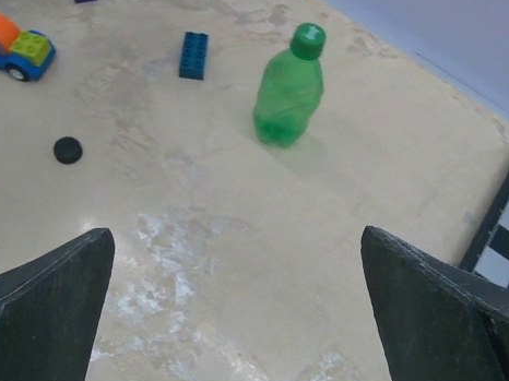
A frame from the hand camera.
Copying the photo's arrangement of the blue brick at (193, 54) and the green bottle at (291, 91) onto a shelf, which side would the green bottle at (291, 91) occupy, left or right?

Right.

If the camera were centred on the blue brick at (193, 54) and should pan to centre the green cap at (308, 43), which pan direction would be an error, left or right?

Left.

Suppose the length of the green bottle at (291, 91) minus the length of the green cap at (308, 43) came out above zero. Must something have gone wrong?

No.

